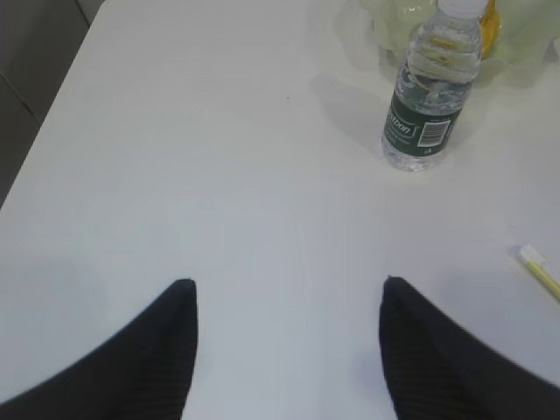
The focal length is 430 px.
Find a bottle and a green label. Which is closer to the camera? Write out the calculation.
Bottle: pixel (438, 72), depth ≈ 31.8 cm
Green label: pixel (416, 135), depth ≈ 36.5 cm
Comparison: 31.8 < 36.5
Answer: bottle
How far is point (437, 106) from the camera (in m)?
0.337
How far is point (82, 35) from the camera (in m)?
1.312
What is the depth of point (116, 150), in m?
0.439
